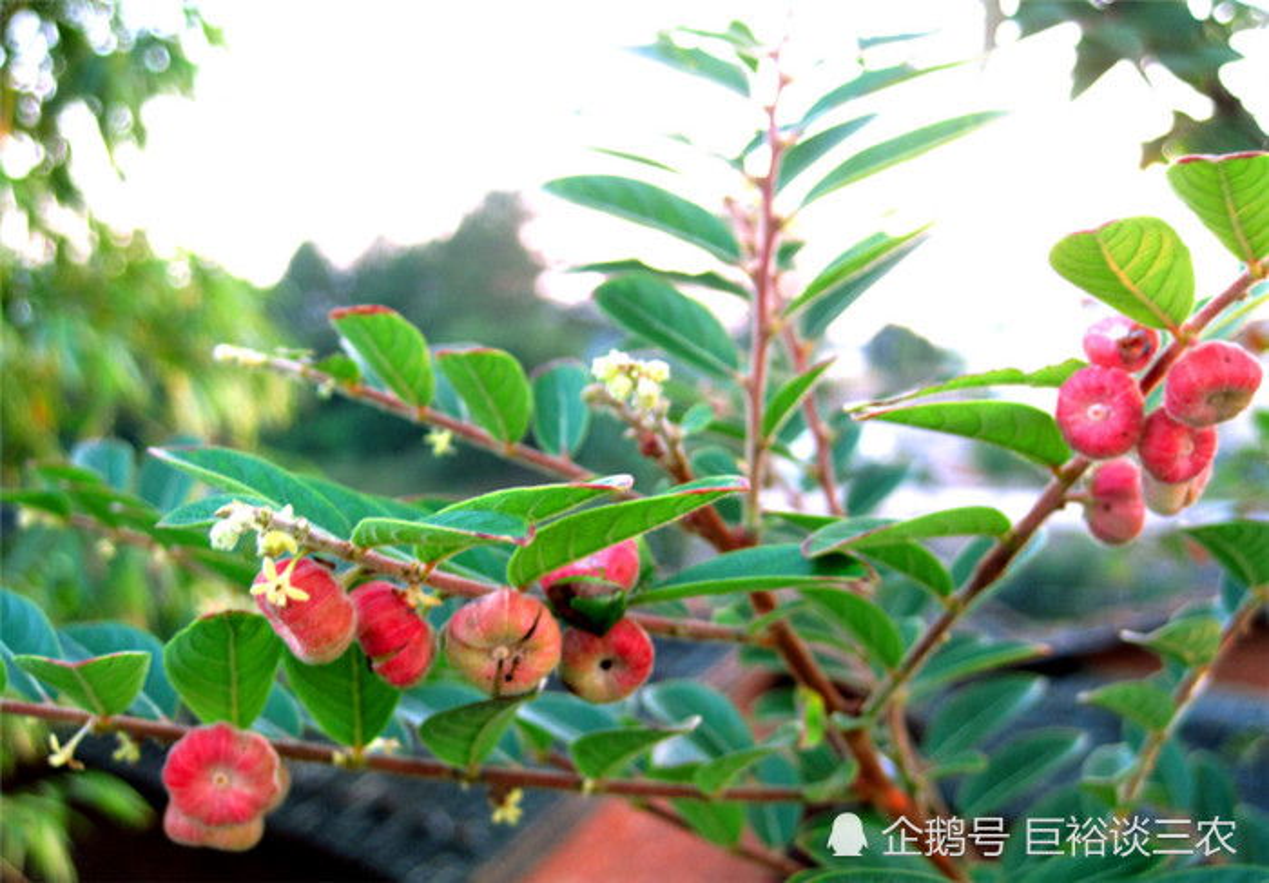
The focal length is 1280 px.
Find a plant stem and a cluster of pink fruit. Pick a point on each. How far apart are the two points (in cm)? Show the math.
Plant stem: at (1037, 514), depth: about 16.9 cm
Cluster of pink fruit: at (1155, 432), depth: about 15.6 cm
Offset across the image: about 1.5 cm
Depth offset = 16.9 - 15.6 = 1.3 cm
Straight-line distance = sqrt(offset across the image^2 + depth offset^2) = sqrt(1.5^2 + 1.3^2) = 2.0 cm
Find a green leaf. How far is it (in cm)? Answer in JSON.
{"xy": [611, 526], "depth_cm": 14.0}
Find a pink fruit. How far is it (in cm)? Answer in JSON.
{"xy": [222, 775], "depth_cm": 15.7}
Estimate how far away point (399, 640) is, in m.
0.146
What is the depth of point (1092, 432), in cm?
15.0
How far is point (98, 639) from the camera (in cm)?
18.9
